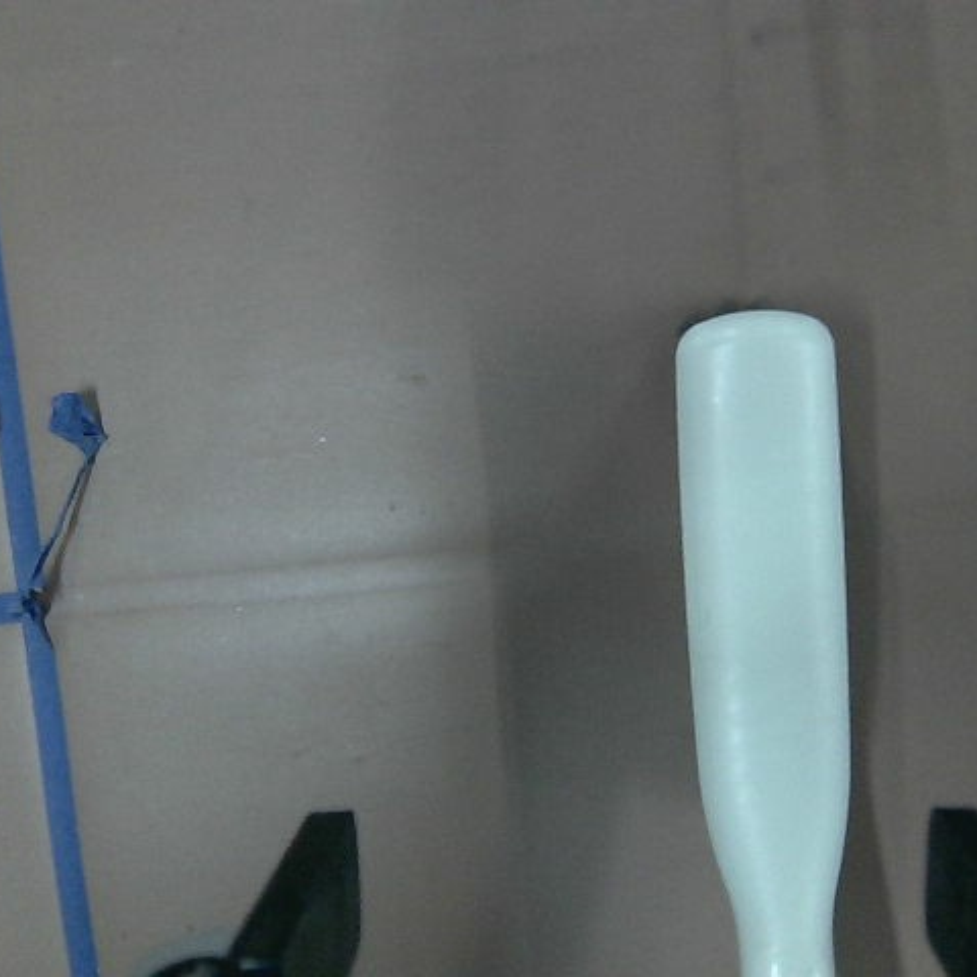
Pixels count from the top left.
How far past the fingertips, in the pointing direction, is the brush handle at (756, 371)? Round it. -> 8cm
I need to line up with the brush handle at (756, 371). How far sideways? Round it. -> 3cm right
